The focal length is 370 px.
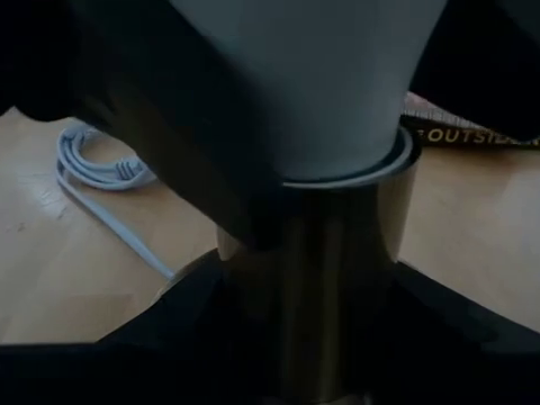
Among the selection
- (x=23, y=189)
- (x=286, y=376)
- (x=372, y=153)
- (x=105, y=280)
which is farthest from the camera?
(x=23, y=189)

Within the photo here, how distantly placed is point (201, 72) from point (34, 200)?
21.4 cm

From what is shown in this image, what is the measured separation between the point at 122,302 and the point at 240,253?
0.108m

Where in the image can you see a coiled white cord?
(90, 158)

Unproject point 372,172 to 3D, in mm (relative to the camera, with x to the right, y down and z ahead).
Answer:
(17, -5, 60)

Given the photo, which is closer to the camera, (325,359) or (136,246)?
(325,359)

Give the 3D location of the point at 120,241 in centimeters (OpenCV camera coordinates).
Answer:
(-7.6, 2.0, 18.5)

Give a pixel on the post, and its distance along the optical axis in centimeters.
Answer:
(339, 270), 6.6 centimeters

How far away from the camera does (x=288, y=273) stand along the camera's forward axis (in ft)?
0.219

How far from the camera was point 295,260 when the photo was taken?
2.54 inches

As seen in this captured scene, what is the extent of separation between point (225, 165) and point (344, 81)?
0.067 ft

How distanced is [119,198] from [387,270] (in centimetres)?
18.1

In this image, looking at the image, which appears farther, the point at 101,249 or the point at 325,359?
the point at 101,249

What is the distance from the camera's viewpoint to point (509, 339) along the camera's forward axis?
59 millimetres

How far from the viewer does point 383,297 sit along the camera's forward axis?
0.078m

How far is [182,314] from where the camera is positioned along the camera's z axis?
6.8 cm

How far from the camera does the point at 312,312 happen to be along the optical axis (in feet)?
0.232

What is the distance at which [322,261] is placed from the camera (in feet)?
0.211

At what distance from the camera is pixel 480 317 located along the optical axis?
0.067 metres
